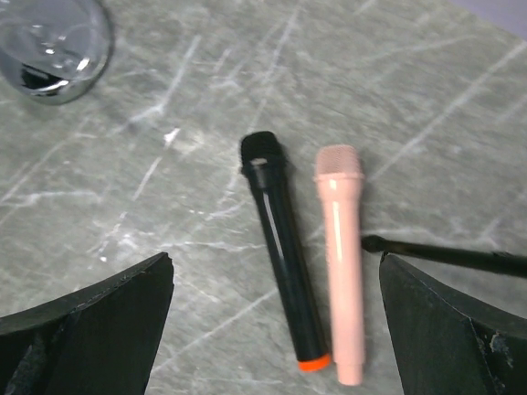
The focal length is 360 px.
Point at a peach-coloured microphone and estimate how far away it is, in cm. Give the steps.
Pixel: (339, 178)
Endpoints: (338, 145), (340, 381)
Size in pixels = sqrt((340 - 338)^2 + (381 - 145)^2) = 236 px
Actual size ≈ 23.1 cm
Distance = focal length * actual size / size in pixels = 360 * 23.1 / 236 = 35.2 cm
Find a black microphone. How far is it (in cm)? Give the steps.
Pixel: (264, 160)
Endpoints: (254, 133), (323, 367)
Size in pixels = sqrt((323 - 254)^2 + (367 - 133)^2) = 244 px
Actual size ≈ 24.0 cm
Distance = focal length * actual size / size in pixels = 360 * 24.0 / 244 = 35.4 cm
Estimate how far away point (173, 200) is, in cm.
41.1
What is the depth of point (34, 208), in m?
0.436
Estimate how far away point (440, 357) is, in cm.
8.8
